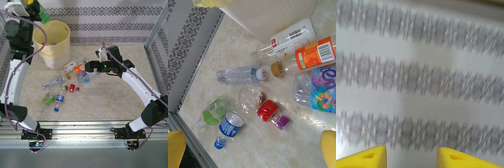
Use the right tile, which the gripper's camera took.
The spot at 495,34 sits 54.0 cm from the camera.
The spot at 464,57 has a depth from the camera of 50.9 cm.
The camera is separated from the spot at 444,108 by 48.0 cm.
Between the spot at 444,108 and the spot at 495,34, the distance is 25.8 cm.
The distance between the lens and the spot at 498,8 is 244.2 cm.
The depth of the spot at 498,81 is 52.7 cm.
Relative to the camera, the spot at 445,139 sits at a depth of 47.3 cm.
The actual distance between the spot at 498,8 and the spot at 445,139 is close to 243.6 cm.
